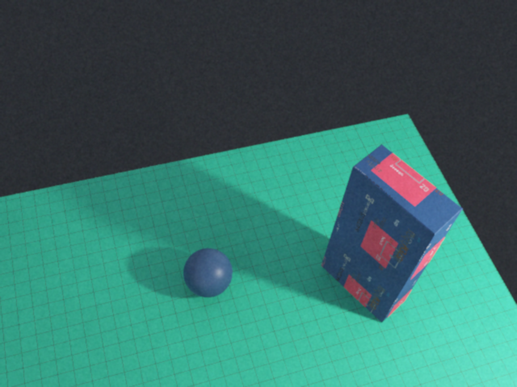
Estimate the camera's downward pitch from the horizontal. About 56°
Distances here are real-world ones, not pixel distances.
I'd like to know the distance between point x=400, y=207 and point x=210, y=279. About 9.2 inches
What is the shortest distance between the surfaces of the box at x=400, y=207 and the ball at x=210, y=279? About 4.4 inches
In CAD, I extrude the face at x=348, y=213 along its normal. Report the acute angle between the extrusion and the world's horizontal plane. About 0°
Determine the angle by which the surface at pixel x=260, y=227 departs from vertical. About 90°
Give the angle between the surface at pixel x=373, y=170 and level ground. About 0°
